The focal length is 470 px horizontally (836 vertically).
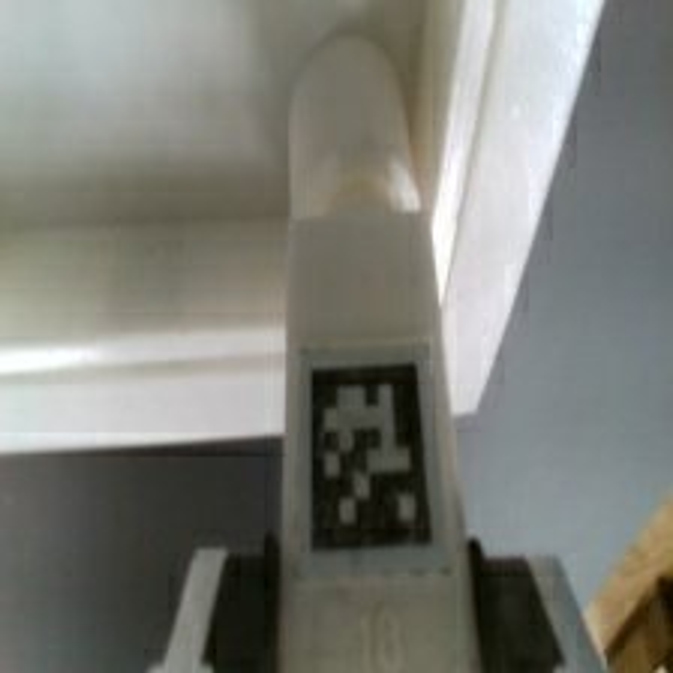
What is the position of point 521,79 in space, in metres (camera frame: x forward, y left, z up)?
(0.103, -0.039, 0.031)

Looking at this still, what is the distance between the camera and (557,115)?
0.109m

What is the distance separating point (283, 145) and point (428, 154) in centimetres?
4.3

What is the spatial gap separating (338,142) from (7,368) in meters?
0.098

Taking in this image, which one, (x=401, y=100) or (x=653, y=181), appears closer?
(x=401, y=100)

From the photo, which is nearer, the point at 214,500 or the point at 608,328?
the point at 608,328

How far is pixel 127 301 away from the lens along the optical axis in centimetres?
13.6

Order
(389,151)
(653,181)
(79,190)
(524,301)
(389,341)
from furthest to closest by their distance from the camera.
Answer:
(524,301), (653,181), (79,190), (389,151), (389,341)

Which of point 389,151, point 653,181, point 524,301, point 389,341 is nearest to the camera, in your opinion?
point 389,341

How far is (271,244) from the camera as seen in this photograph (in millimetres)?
148

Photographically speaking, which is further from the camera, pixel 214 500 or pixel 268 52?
pixel 214 500

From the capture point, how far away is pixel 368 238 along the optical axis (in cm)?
8.8

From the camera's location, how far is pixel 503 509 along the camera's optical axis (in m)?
0.265

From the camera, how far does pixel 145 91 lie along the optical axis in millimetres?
127

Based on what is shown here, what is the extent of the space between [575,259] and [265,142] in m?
0.116

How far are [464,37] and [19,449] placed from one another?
5.68 inches

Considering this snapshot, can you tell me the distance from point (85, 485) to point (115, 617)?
0.300 feet

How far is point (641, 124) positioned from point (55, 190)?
0.179 metres

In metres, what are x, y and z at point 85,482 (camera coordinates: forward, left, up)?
(0.215, 0.116, -0.038)

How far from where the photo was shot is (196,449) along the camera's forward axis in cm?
21.1

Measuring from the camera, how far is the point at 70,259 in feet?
0.460

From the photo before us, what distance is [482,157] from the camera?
0.112 metres

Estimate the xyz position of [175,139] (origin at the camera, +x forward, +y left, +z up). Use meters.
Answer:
(0.135, 0.047, 0.031)
